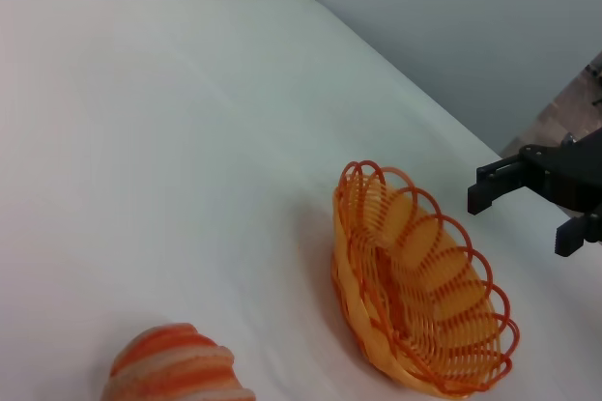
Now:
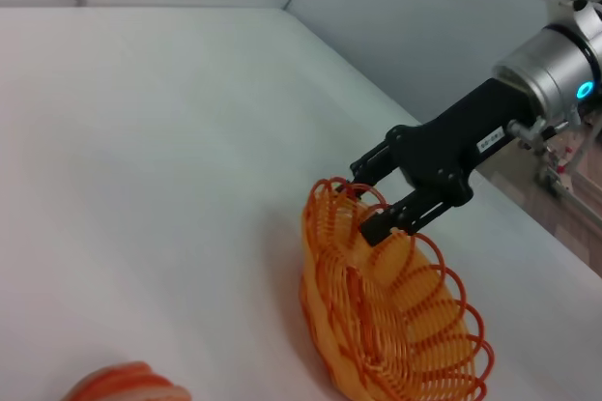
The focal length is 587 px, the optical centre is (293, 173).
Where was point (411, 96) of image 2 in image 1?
[438, 85]
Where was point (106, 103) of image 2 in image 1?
[146, 88]
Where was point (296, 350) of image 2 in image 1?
[328, 324]
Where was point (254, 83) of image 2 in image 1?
[284, 71]
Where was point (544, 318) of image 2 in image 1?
[570, 304]
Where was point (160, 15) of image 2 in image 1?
[194, 4]
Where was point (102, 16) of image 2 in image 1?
[140, 5]
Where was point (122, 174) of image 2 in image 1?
[162, 154]
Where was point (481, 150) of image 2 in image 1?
moved
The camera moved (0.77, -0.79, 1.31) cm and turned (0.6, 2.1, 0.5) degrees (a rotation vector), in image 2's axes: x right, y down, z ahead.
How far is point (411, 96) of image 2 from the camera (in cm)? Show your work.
Same point in image 1: (438, 85)
Lens distortion: small
Corrected for the turn = (438, 85) rotated by (-0.6, -2.1, -0.5) degrees = (414, 91)
Parallax in y = 91 - 96 = -5 px, too small to triangulate
Depth: about 83.4 cm
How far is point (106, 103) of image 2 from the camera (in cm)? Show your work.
Same point in image 1: (146, 88)
Lens distortion: small
Corrected for the turn = (146, 88) rotated by (-0.6, -2.1, -0.5) degrees = (122, 95)
Parallax in x = 122 - 106 = 16 px
Pixels from centre = 122 - 293 = -171 px
Depth = (focal length * move right - pixels from centre * move ahead) / parallax = (587 * 0.77 - (-171) * 1.31) / 16 = (451.99 - (-224.01)) / 16 = 676 / 16 = 42.2 cm
